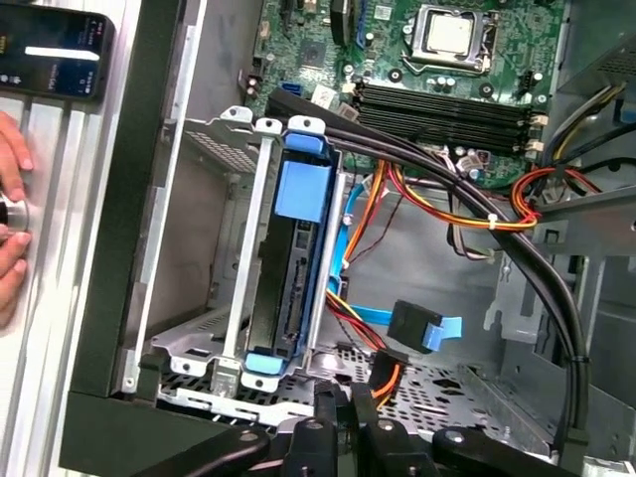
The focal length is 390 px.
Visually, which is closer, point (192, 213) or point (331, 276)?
point (331, 276)

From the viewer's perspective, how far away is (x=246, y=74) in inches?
12.90

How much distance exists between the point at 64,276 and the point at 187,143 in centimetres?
22.3

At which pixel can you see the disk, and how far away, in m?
(290, 283), 0.189 m

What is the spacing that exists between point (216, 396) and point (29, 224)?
0.31 m

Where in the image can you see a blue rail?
(299, 186)

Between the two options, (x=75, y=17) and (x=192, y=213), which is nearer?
(x=192, y=213)

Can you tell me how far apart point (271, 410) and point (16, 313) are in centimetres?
32.2

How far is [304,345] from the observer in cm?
19.7

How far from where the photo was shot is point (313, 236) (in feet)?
0.63

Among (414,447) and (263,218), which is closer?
(414,447)

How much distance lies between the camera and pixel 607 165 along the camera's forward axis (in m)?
0.32

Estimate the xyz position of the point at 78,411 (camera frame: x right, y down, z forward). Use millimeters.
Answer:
(-108, 76, 174)

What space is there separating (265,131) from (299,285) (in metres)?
0.07

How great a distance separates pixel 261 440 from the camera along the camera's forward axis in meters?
0.10

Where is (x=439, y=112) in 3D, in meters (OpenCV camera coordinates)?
(0.098, -0.105, 0.315)

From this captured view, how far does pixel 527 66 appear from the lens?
0.32 metres

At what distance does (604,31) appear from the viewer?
10.71 inches

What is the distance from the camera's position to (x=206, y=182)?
0.29 m

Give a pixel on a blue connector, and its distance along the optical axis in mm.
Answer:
(425,325), 131 mm
